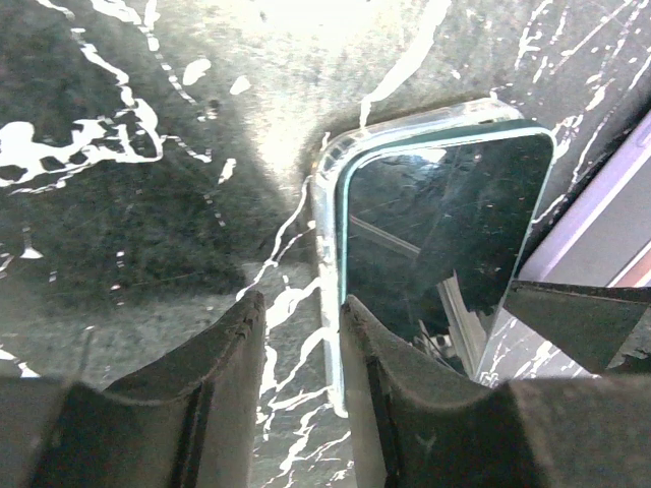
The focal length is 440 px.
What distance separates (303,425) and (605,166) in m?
0.189

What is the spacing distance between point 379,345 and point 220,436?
0.042 meters

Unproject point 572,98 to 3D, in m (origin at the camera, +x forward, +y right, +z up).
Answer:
(0.168, 0.092, 0.055)

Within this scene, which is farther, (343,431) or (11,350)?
(343,431)

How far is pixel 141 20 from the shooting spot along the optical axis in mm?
94

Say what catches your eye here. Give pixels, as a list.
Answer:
- clear case [329,194]

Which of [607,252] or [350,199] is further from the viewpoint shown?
[607,252]

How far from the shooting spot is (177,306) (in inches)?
5.70

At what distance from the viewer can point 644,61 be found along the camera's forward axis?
0.568 ft

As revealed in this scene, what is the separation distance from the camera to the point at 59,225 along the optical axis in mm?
112

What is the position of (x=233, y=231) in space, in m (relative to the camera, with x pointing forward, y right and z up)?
(0.137, -0.029, 0.004)

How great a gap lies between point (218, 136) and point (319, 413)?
0.162 meters

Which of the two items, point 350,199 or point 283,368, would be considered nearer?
point 350,199

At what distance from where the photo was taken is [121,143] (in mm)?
107

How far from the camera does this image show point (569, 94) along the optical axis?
6.52 inches

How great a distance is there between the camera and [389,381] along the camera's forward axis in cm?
7.6

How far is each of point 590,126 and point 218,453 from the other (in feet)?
0.618

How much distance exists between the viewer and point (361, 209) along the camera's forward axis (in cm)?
13.4
